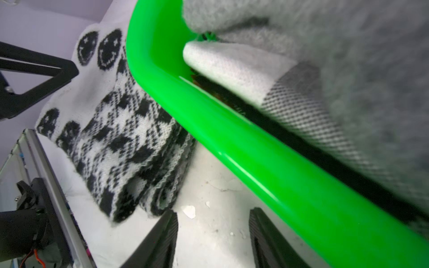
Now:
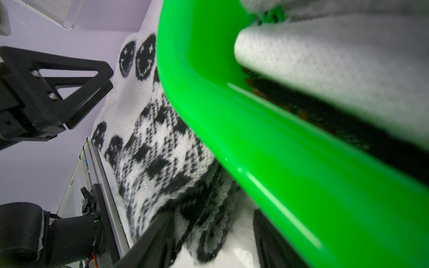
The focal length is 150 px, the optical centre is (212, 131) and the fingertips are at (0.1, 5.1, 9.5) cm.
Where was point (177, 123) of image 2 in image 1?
[139, 108]
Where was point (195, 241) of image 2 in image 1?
[150, 197]
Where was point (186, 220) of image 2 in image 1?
[144, 181]
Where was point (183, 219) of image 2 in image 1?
[141, 180]
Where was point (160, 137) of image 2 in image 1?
[122, 120]
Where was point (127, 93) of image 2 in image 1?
[86, 81]
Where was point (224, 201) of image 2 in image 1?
[175, 168]
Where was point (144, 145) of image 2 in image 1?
[105, 127]
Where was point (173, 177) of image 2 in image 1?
[137, 150]
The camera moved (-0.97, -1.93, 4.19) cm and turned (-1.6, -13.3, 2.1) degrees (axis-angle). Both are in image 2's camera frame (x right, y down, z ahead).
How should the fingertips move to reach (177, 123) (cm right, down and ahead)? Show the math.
In image 1: (139, 108)
Lens distortion: small
Without the rotation = (139, 108) rotated by (1.6, 13.3, -2.1) degrees = (177, 108)
Parallax in y = 108 - 123 = -15 px
Pixels from centre = 108 - 131 = -23 px
Depth = (focal length * move down - pixels from centre * move ahead) / parallax = (150 * (-1.93) - (-23) * 4.19) / (-15) = (-289.5 - (-96.37)) / (-15) = -193.13 / (-15) = 12.9 cm
Right of the camera = (x - centre x) * depth / focal length = (177 - 212) * 12.9 / 150 = -3.0 cm
Down from the camera = (y - centre y) * depth / focal length = (123 - 131) * 12.9 / 150 = -0.7 cm
From the fingertips = (right, down, depth) - fingertips = (-3.0, -0.7, 12.9) - (0.1, 5.1, 9.5) = (-3.1, -5.8, 3.4) cm
Between the fingers? no
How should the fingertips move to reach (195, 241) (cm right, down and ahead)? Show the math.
In image 1: (150, 197)
Lens distortion: small
Without the rotation = (150, 197) rotated by (1.6, 13.3, -2.1) degrees = (190, 190)
Parallax in y = 190 - 241 = -51 px
Pixels from centre = 190 - 131 = 59 px
Depth = (focal length * move down - pixels from centre * move ahead) / parallax = (150 * (-1.93) - 59 * 4.19) / (-51) = (-289.5 - 247.21) / (-51) = -536.71 / (-51) = 10.5 cm
Right of the camera ~ -1.2 cm
Down from the camera ~ 7.2 cm
From the fingertips = (right, down, depth) - fingertips = (-1.2, 7.2, 10.5) - (0.1, 5.1, 9.5) = (-1.3, 2.1, 1.0) cm
Between the fingers? no
